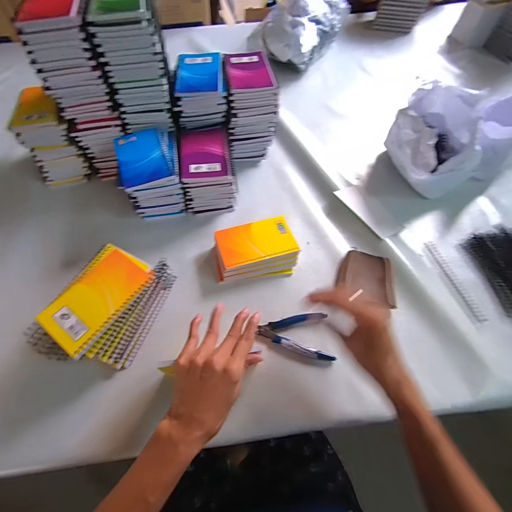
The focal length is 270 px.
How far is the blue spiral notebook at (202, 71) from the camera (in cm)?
52.1
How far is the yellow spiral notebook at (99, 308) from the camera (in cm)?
36.3
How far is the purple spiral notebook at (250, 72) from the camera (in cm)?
52.4
